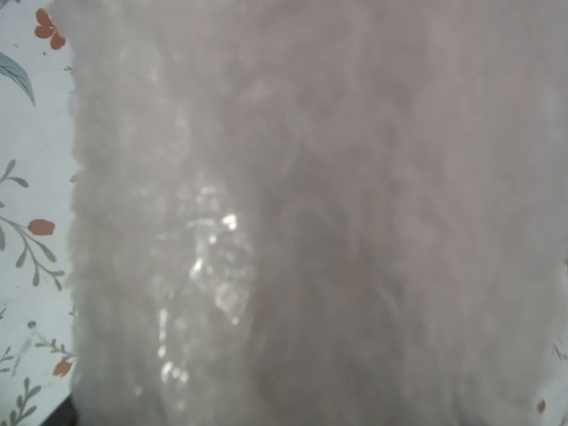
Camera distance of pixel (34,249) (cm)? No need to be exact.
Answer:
16 centimeters.
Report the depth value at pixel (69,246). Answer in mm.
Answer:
161 millimeters.
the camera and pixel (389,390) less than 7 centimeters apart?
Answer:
No.
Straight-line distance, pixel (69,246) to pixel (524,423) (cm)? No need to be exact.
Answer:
25 centimeters.
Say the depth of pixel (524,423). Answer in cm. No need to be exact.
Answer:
21 centimeters.
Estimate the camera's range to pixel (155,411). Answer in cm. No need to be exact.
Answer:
9 centimeters.
